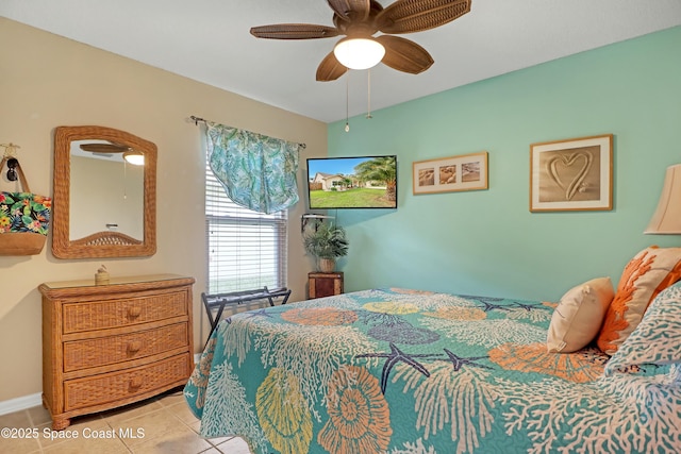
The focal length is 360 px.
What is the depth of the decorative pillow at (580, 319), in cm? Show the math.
Endpoints: (594, 278), (563, 353)
Real span ≈ 31.9 cm
Apparent span = √((594 - 563)² + (353 - 278)²) = 81 px
Distance = focal length · real span / apparent span = 360 · 31.9 / 81 = 141.8 cm
